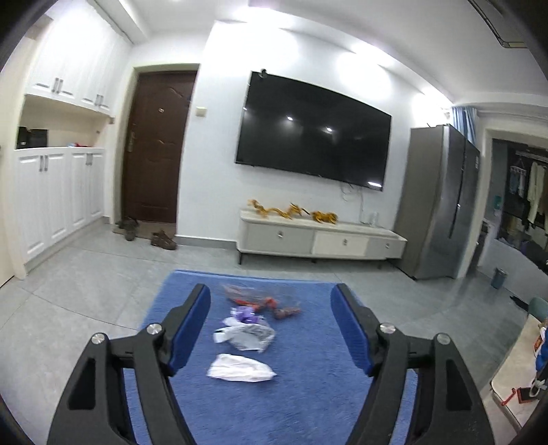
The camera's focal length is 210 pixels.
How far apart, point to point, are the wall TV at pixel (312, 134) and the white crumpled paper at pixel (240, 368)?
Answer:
The segment joining the wall TV at pixel (312, 134) and the white crumpled paper at pixel (240, 368) has a length of 187 centimetres.
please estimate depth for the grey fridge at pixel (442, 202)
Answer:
The camera sees the grey fridge at pixel (442, 202) at a depth of 160 centimetres.
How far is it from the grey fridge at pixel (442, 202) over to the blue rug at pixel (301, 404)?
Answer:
Going straight from the grey fridge at pixel (442, 202) to the blue rug at pixel (301, 404) covers 224 centimetres.
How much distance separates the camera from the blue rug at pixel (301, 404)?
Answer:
Looking through the camera, the blue rug at pixel (301, 404) is about 28 centimetres away.
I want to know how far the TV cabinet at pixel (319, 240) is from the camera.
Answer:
The distance from the camera to the TV cabinet at pixel (319, 240) is 184 centimetres.
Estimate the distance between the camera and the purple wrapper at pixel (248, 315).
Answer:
Looking through the camera, the purple wrapper at pixel (248, 315) is about 44 centimetres away.
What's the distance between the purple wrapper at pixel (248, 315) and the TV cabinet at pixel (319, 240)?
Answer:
Going straight from the purple wrapper at pixel (248, 315) to the TV cabinet at pixel (319, 240) covers 148 centimetres.
